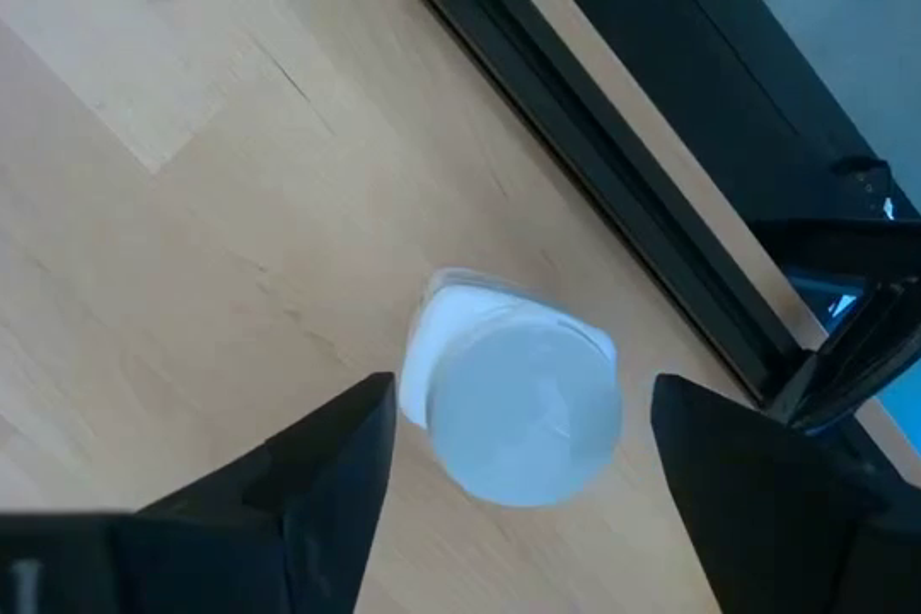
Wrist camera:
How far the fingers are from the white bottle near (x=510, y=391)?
4 millimetres
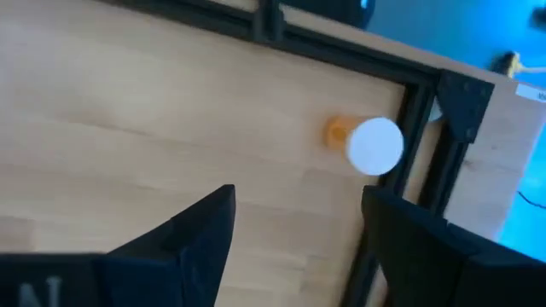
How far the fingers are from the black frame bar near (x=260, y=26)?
159 millimetres
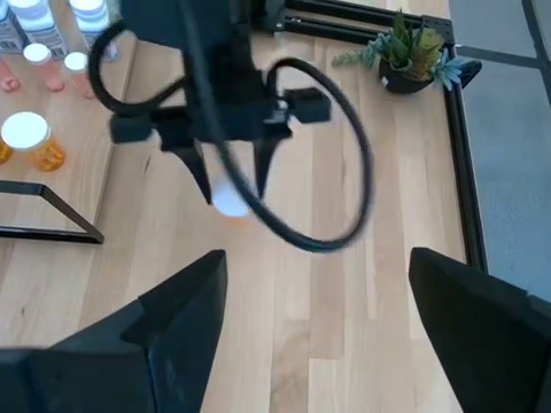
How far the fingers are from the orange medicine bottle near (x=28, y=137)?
416 millimetres
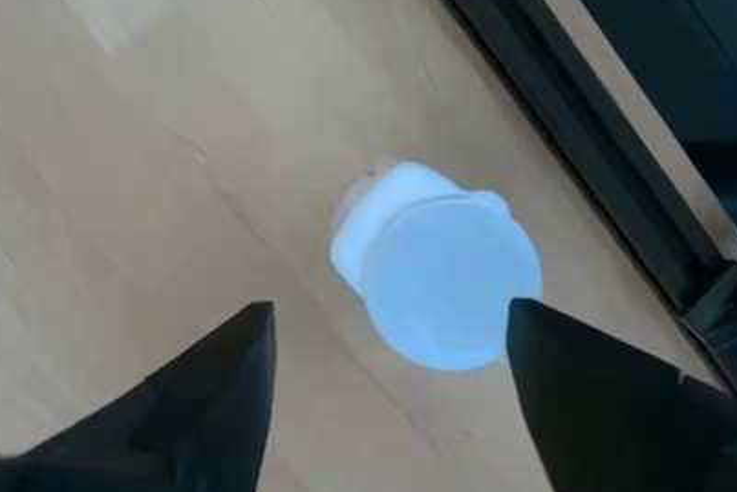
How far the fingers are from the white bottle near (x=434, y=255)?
24 millimetres
